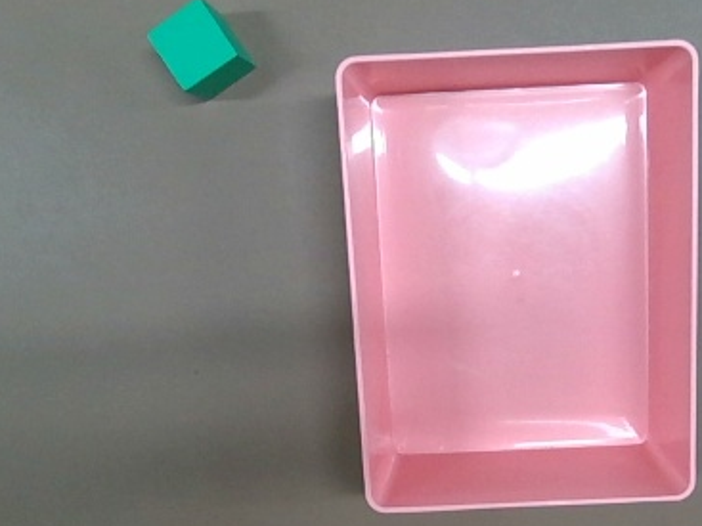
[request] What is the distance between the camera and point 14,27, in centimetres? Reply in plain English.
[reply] Seen from the camera, point 14,27 lies at a depth of 65.3 centimetres.
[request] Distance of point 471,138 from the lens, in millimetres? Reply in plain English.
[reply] The distance between the lens and point 471,138 is 600 millimetres.
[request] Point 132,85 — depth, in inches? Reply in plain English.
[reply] The z-distance from the camera to point 132,85 is 25.3 inches.
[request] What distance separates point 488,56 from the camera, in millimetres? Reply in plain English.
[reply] From the viewpoint of this photo, point 488,56 is 506 millimetres away.
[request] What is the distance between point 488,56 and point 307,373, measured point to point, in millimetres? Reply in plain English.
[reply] The direct distance between point 488,56 and point 307,373 works out to 299 millimetres.
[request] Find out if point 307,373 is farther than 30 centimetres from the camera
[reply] Yes
